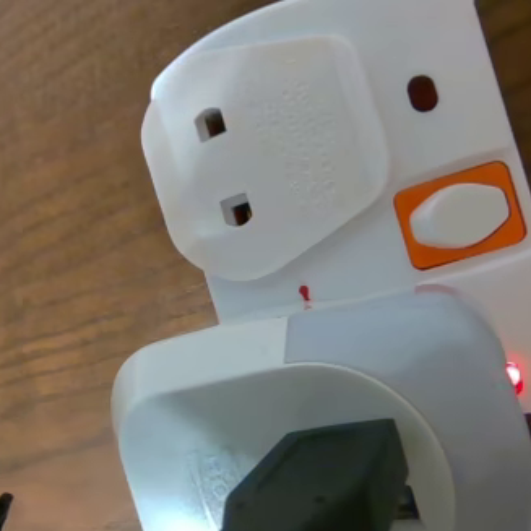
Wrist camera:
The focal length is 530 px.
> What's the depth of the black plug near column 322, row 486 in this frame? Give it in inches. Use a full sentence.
The depth of the black plug near column 322, row 486 is 2.2 inches.
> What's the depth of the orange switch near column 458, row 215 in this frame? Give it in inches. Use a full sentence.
The depth of the orange switch near column 458, row 215 is 3.8 inches.
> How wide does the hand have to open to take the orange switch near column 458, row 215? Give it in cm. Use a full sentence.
A grasp on the orange switch near column 458, row 215 requires a jaw opening of about 2.1 centimetres.
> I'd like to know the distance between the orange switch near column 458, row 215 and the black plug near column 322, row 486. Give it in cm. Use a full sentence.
The direct distance between the orange switch near column 458, row 215 and the black plug near column 322, row 486 works out to 6.3 centimetres.
